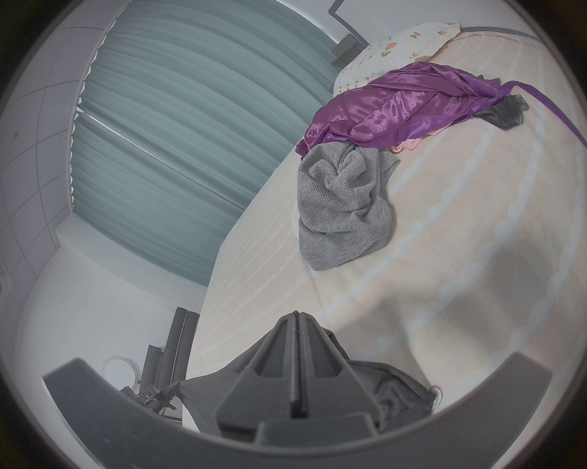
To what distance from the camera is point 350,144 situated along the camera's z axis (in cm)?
22.0

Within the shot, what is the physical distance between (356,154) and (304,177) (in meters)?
0.084

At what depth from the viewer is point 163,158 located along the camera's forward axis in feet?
3.786

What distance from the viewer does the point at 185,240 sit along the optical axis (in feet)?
5.890

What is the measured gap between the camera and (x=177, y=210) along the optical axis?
152.9 centimetres

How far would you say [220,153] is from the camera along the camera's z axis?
48.59 inches

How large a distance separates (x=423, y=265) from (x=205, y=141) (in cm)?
159.7

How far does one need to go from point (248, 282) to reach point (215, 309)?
0.352 metres

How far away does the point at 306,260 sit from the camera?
0.905 feet

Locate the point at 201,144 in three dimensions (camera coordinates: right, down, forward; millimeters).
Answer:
(-812, -792, 1158)

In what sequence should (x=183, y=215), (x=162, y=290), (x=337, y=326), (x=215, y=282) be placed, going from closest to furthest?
1. (x=337, y=326)
2. (x=215, y=282)
3. (x=183, y=215)
4. (x=162, y=290)

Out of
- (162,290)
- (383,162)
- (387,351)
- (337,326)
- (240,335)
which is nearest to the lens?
(387,351)

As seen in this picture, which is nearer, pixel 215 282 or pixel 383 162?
pixel 383 162

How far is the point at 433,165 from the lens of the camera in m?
0.168

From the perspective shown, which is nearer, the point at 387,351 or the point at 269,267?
the point at 387,351

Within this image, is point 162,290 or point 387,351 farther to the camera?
point 162,290

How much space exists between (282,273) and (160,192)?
1820 mm

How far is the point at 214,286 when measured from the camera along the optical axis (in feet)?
2.993

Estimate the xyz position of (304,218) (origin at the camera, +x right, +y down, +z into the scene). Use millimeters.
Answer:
(16, -23, 226)

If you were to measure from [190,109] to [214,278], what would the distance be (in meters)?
1.376

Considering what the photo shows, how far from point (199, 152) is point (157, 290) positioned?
1955mm

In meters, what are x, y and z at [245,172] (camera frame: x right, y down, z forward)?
(-0.445, -0.569, 1.375)

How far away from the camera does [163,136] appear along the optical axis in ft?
3.378
